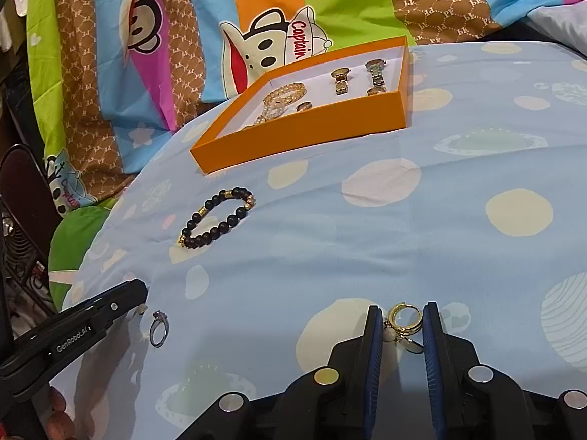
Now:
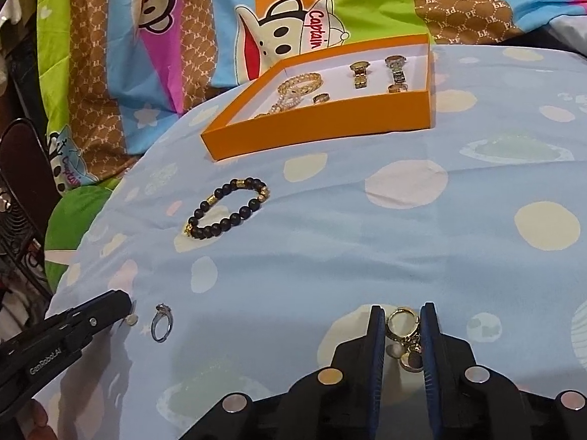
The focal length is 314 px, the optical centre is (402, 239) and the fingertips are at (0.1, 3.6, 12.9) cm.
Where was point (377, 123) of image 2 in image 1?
[355, 126]
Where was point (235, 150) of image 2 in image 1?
[224, 163]
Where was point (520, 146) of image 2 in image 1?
[493, 138]
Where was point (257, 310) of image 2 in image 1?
[244, 311]
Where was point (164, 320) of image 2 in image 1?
[160, 326]
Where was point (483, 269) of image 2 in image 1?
[453, 260]
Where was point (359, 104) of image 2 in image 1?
[337, 109]
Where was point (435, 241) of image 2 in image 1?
[407, 235]
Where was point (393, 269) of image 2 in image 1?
[367, 265]
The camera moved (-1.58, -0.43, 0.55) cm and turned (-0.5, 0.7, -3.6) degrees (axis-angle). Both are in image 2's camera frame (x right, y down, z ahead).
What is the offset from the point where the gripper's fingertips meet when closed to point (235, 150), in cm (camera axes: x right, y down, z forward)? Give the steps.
Match in image 1: (224, 163)
Lens distortion: too large to triangulate
Depth ≈ 24.6 cm
Right of the camera ≈ -15.1 cm
Down from the camera ≈ -8.0 cm
Offset = (right, down, depth) - fingertips = (-15.1, -8.0, 24.6) - (0.1, 3.6, 12.9) = (-15.2, -11.6, 11.7) cm
Is that point where the fingertips would close? no
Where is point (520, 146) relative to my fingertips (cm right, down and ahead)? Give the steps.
Match in image 1: (493, 138)
Lens distortion: too large to triangulate
Depth ≈ 19.3 cm
Right of the camera ≈ 7.9 cm
Down from the camera ≈ -6.2 cm
Offset = (right, down, depth) - fingertips = (7.9, -6.2, 19.3) - (0.1, 3.6, 12.9) = (7.8, -9.8, 6.4) cm
Is that point where the fingertips would close? no
